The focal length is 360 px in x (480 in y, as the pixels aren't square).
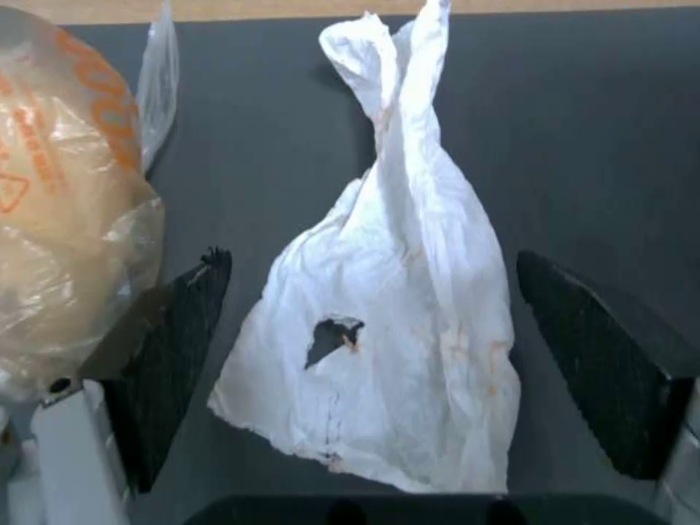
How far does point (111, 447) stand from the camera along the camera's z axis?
6.9cm

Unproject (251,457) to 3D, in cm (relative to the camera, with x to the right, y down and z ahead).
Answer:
(-3.2, 4.8, 11.4)

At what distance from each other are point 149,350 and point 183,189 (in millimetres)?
80

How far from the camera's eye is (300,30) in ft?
0.63

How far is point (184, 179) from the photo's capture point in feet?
0.49

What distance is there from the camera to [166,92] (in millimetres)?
166

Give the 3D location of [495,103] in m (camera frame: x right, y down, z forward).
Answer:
(0.071, -0.059, 0.176)

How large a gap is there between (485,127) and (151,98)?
15.6cm

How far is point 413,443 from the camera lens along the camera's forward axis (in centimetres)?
10.2

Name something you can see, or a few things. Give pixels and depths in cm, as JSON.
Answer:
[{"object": "crumpled white tissue", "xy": [394, 313], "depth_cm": 11.6}]

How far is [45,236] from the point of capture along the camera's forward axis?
92mm

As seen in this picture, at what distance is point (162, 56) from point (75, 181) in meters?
0.10

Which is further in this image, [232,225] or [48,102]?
[232,225]

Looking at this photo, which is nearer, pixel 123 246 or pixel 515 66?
pixel 123 246

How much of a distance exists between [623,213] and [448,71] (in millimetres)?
95

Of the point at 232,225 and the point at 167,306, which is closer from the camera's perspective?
the point at 167,306

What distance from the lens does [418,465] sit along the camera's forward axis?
0.10 m

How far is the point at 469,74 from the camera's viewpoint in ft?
0.60
